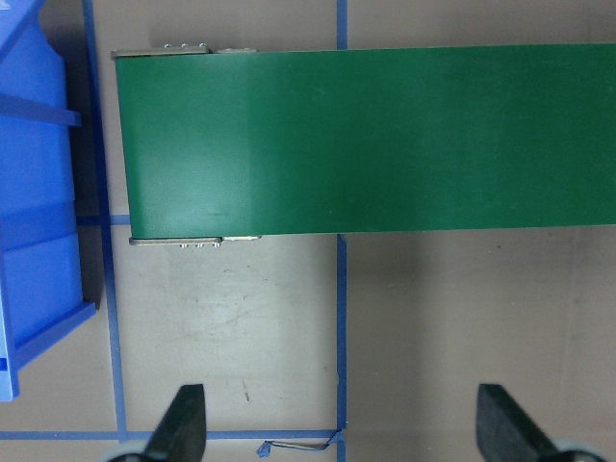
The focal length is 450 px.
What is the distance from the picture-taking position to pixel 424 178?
378mm

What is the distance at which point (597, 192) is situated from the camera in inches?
14.91

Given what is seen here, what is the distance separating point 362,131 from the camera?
0.373m

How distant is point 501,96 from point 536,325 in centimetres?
24.7

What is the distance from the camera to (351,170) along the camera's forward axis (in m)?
0.377

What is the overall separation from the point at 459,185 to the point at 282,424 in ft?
1.033

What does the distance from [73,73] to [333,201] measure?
28.4 cm

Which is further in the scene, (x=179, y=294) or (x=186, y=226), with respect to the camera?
(x=179, y=294)

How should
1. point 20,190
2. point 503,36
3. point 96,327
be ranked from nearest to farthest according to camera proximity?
point 20,190
point 503,36
point 96,327

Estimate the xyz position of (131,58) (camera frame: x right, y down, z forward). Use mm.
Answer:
(-145, -142, 361)

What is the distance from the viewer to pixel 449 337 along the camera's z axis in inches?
18.60

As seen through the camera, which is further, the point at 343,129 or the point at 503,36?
the point at 503,36

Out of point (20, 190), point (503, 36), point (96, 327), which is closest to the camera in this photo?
point (20, 190)

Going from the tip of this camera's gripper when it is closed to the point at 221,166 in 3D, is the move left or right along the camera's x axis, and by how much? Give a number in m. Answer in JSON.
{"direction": "left", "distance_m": 0.087}

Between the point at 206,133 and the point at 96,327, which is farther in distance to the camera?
the point at 96,327

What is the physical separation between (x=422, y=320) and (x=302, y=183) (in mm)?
205

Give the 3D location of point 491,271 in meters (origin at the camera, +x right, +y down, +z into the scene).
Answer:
(0.187, 0.040, 0.462)

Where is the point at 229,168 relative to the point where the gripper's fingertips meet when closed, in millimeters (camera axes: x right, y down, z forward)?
(-81, -111, 217)

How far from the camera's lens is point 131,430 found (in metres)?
0.489

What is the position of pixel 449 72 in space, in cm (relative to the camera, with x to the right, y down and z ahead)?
(11.4, -13.1, 36.5)

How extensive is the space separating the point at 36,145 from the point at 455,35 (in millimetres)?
391

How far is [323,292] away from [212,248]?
4.86 inches

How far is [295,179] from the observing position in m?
0.378

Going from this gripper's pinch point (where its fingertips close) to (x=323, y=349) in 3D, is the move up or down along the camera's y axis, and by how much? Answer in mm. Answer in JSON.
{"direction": "down", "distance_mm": 67}

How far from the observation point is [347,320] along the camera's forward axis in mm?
470

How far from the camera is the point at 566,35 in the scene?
425 mm

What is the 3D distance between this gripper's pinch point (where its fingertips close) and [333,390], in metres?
0.341
